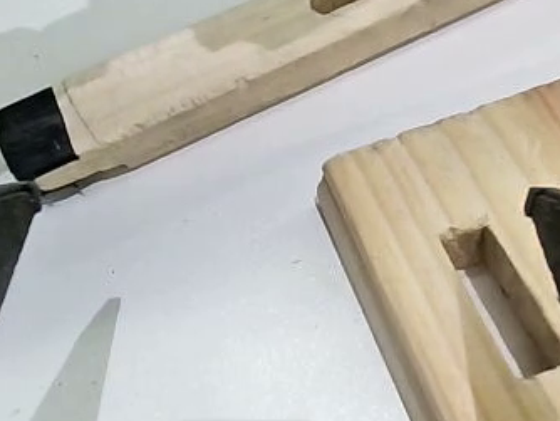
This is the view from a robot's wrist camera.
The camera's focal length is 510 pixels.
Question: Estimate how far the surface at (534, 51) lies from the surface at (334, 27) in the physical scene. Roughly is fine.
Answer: About 7 centimeters.

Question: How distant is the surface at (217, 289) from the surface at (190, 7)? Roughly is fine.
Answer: About 13 centimeters.

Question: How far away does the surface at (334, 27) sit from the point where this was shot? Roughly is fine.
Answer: About 18 centimeters.

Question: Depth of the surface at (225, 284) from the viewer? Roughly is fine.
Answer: About 15 centimeters.

